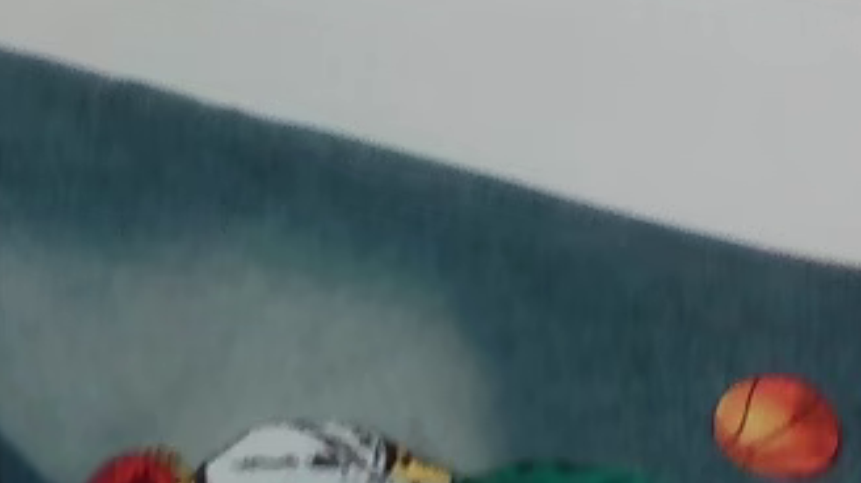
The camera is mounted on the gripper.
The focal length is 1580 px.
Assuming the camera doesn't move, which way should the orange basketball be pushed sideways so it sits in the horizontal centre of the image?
Left

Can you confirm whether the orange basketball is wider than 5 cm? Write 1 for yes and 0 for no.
0

